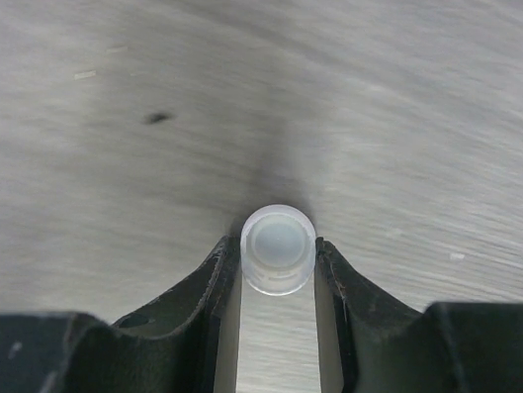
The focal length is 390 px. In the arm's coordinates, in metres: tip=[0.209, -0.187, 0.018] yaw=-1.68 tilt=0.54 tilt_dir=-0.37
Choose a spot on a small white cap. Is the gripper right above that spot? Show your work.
Small white cap: pixel (278, 246)
Spot straight below the gripper: (277, 249)
Error right in the picture ~ 0.000 m
Error up in the picture ~ 0.001 m
Picture right, in the arm's axes = (cos(yaw), sin(yaw)) = (cos(-1.68), sin(-1.68)) = (-0.109, -0.994)
Picture up, in the arm's axes = (-sin(yaw), cos(yaw)) = (0.994, -0.109)
Move = error right * picture right + error up * picture up = 0.000 * (-0.109, -0.994) + 0.001 * (0.994, -0.109) = (0.001, 0.000) m
Goal = tip + move = (0.209, -0.187) + (0.001, 0.000) = (0.210, -0.187) m
Length of the move = sqrt(0.001**2 + 0.000**2) = 0.001 m
Lined up (within 0.02 m)? 0.001 < 0.02, so yes
